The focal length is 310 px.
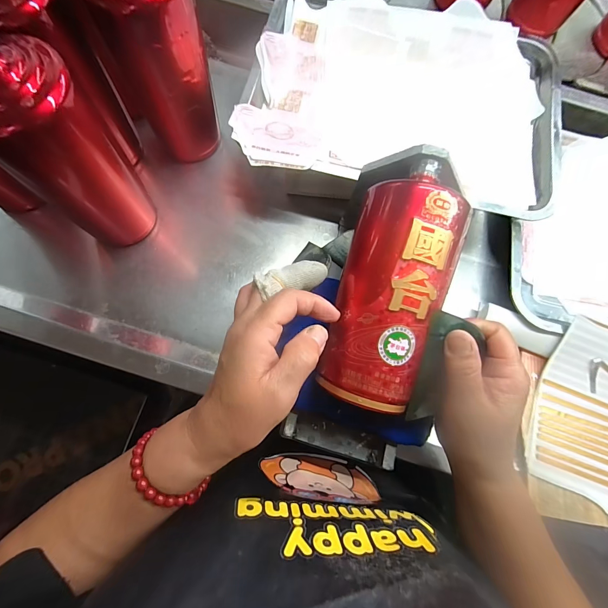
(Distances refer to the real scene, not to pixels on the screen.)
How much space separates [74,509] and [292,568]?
0.522ft

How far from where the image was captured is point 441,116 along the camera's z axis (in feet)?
1.25

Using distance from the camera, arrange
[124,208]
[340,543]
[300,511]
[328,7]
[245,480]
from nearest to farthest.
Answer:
1. [340,543]
2. [300,511]
3. [245,480]
4. [124,208]
5. [328,7]

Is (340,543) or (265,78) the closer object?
(340,543)

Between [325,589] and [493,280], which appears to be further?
[493,280]

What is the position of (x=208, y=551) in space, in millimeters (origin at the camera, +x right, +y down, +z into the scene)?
(-58, 149, 182)

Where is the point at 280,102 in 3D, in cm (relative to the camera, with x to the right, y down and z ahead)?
(-2.8, -22.8, 34.7)

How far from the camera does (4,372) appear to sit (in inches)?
24.48

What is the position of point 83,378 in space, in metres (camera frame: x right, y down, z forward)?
(-0.474, 0.159, 0.634)

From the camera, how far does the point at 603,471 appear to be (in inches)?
12.50

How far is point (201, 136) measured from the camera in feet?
1.15

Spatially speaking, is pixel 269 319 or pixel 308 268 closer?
pixel 269 319

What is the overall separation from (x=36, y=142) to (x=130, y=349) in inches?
7.37

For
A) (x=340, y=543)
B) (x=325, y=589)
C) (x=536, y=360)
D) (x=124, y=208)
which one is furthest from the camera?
(x=536, y=360)

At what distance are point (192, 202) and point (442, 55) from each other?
360 millimetres

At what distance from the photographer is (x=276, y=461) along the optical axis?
32.0 centimetres

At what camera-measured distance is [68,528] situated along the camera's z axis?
8.05 inches

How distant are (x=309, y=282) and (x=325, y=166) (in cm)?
14.5

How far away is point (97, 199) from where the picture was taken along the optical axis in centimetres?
28.7

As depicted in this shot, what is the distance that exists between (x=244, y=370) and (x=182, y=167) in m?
0.31

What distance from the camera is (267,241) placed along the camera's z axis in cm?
35.8

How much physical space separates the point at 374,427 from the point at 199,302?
219 millimetres

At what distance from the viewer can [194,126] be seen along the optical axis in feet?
1.10
